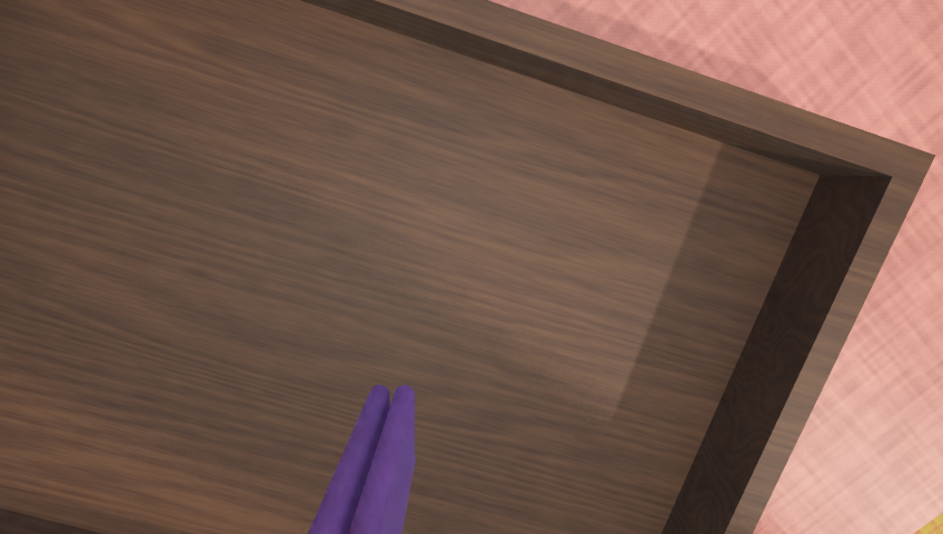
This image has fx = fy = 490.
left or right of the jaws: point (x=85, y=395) left
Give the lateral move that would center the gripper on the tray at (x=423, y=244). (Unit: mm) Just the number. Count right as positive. +3
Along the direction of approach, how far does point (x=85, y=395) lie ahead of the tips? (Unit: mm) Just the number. 36
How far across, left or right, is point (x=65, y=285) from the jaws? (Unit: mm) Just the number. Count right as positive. -92
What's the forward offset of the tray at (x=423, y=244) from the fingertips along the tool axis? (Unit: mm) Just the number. 37
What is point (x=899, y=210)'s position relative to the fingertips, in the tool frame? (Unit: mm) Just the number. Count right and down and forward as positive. +109, -42, +16
